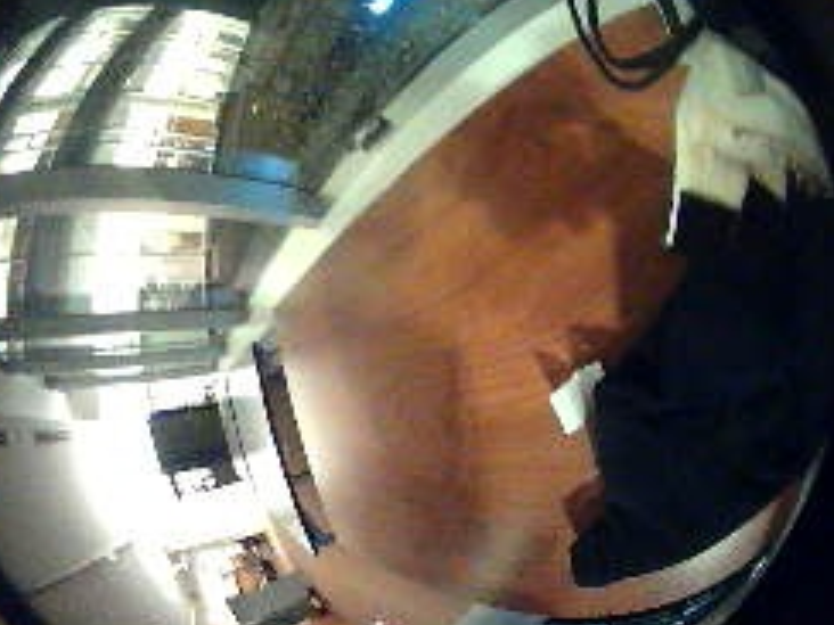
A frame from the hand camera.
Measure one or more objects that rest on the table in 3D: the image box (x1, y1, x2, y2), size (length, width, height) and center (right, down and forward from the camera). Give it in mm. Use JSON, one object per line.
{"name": "white paper piece", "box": [550, 362, 605, 434], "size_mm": [49, 30, 33], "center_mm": [121, 64, 174]}

